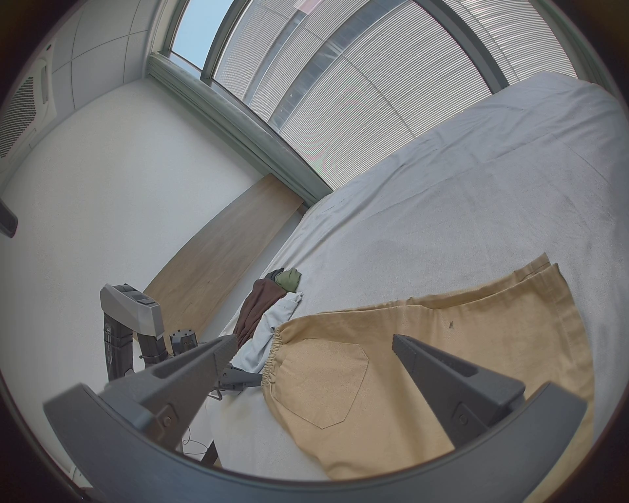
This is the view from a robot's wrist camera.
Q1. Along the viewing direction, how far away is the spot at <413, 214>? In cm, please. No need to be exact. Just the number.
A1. 35

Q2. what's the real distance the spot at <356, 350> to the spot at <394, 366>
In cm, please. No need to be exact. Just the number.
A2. 6

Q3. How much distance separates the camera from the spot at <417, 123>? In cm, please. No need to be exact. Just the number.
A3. 75

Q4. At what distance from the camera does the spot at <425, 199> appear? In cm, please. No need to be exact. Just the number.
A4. 34

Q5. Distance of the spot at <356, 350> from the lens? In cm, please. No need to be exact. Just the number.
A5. 21

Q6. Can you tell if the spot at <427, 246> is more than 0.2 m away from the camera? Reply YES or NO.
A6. YES

